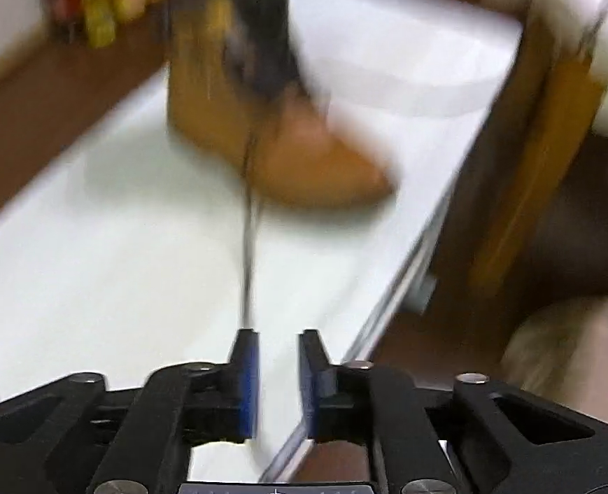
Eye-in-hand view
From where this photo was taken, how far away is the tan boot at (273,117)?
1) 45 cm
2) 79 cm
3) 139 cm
1
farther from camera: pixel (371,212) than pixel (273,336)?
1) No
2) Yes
2
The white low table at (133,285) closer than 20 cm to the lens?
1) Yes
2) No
2
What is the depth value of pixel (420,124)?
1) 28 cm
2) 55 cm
2
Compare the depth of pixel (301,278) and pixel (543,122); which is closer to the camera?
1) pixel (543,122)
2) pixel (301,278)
2
